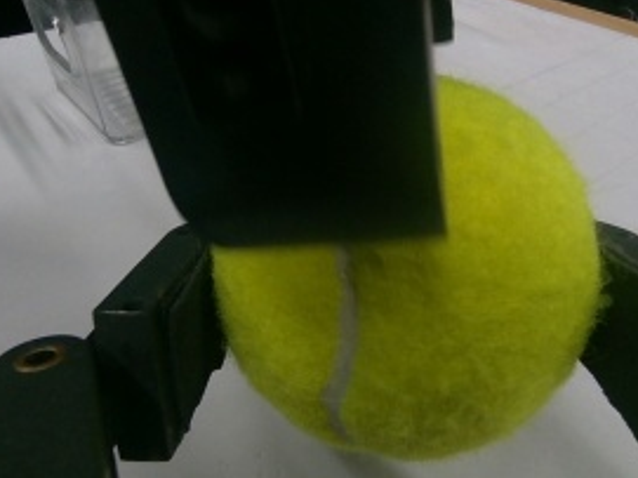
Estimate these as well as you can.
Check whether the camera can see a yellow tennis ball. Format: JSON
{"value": true}
